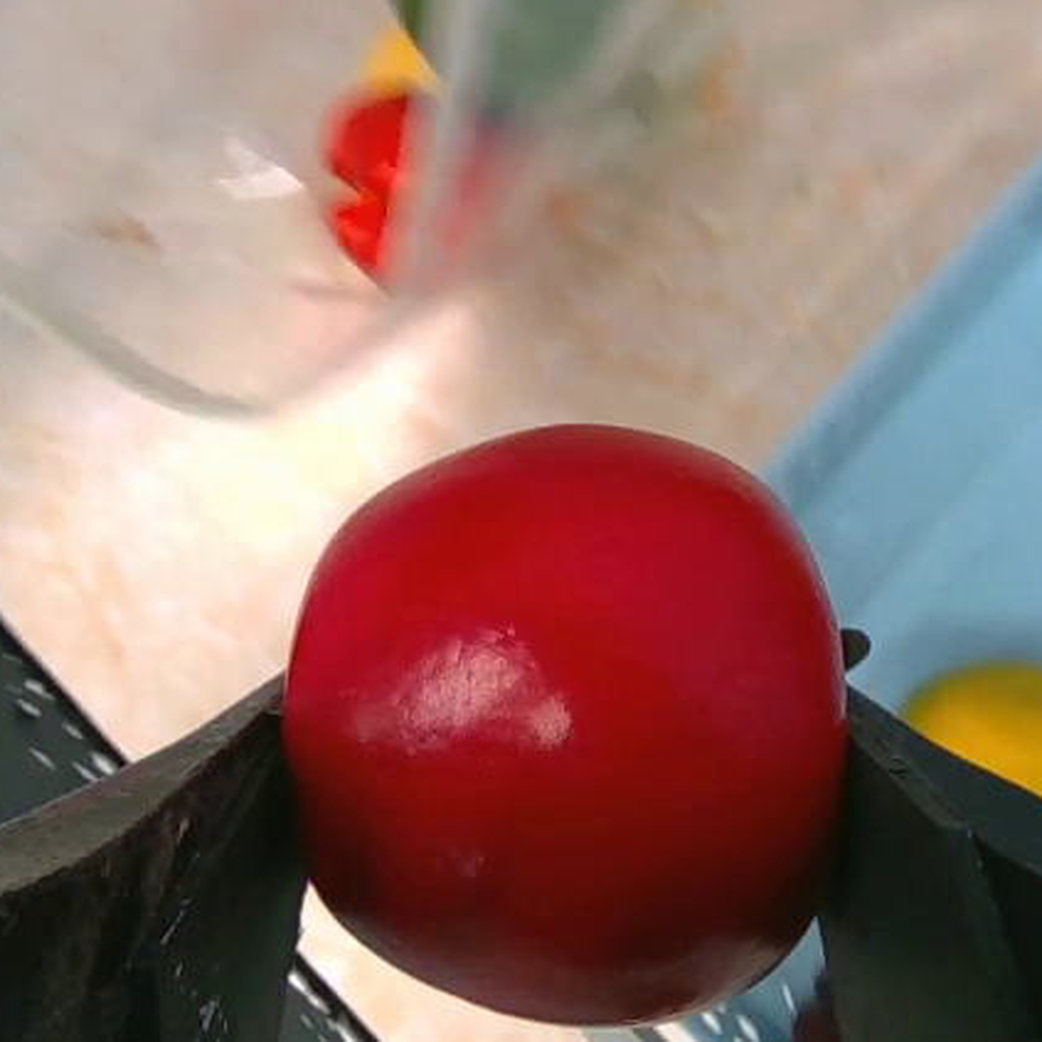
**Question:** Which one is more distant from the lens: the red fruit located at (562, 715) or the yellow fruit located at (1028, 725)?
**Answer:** The yellow fruit.

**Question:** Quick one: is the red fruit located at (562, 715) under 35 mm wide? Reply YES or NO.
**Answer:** NO.

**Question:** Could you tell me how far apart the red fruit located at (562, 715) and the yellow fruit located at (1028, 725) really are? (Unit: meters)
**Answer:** 0.220 m.

